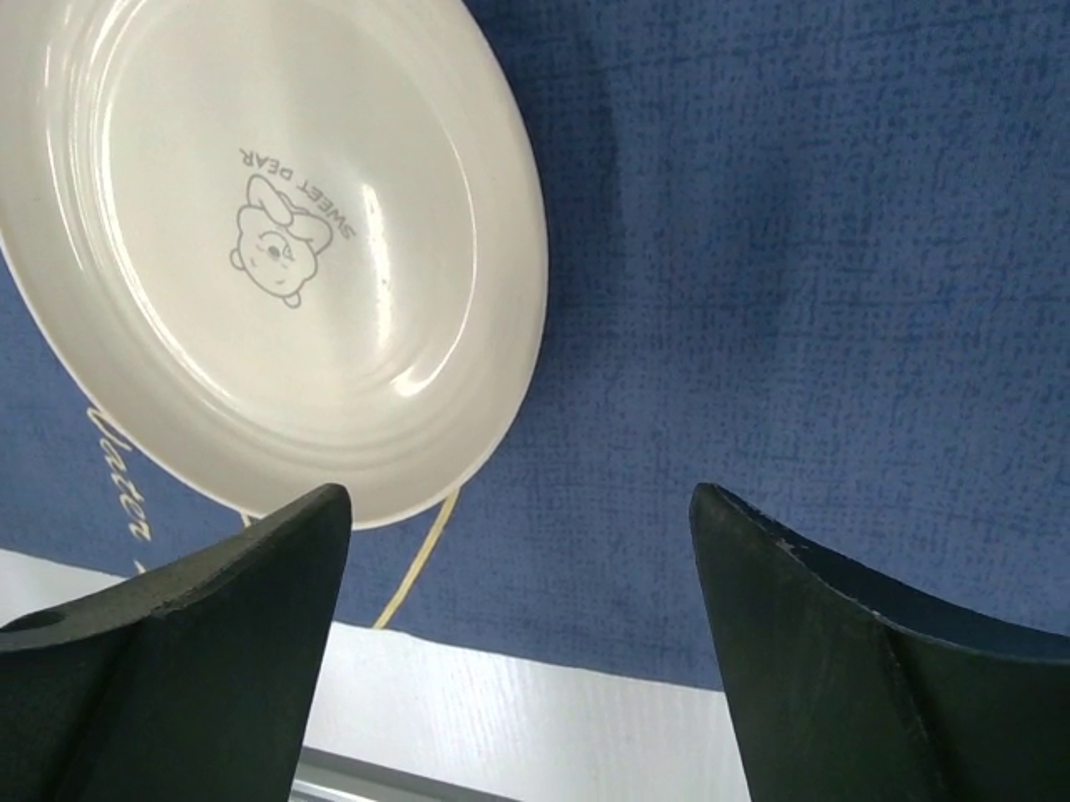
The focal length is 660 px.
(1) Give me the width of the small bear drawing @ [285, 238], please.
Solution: 3.3 centimeters
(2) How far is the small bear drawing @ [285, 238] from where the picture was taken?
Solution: 21.5 centimeters
